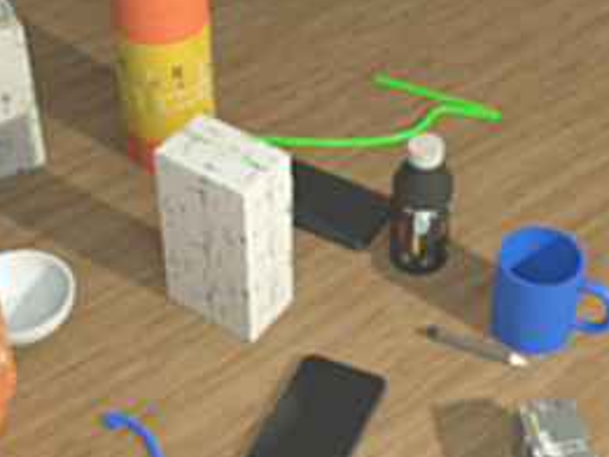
the phone @ (x=306, y=441) depth (from camera): 1.103 m.
measured distance the spot at (x=59, y=3) to the phone @ (x=306, y=441): 0.668 m.
the spot at (x=563, y=269) distance from viewpoint: 1.182 m.
more remote of the spot at (x=169, y=206) and the spot at (x=59, y=3): The spot at (x=59, y=3).
the spot at (x=428, y=215) distance to camera: 1.187 m.
the spot at (x=211, y=185) z-depth: 1.083 m.
